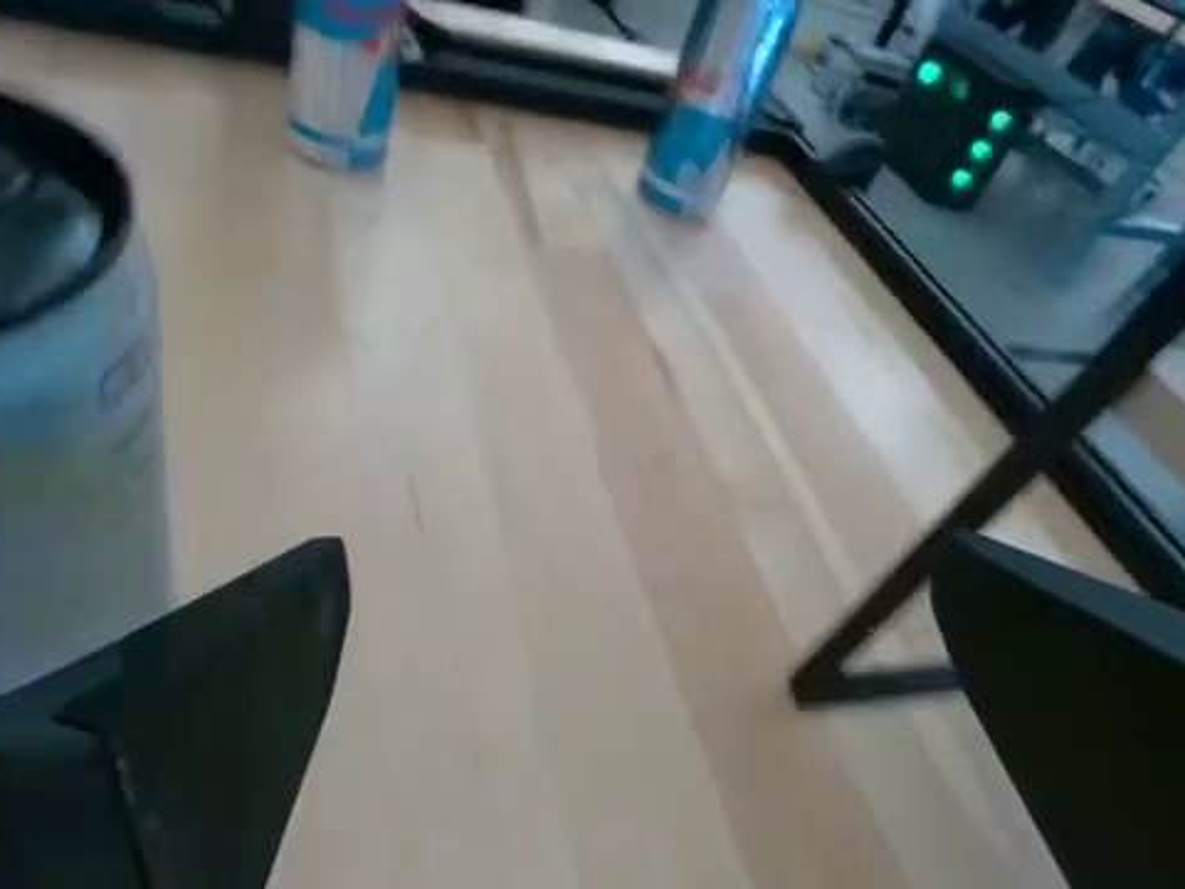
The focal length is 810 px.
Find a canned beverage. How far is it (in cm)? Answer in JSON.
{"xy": [346, 40], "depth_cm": 37.1}
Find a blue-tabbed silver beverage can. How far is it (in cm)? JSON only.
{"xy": [719, 100], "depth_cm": 43.5}
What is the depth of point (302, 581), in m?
0.093
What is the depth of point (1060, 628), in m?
0.083
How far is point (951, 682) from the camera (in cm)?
28.3
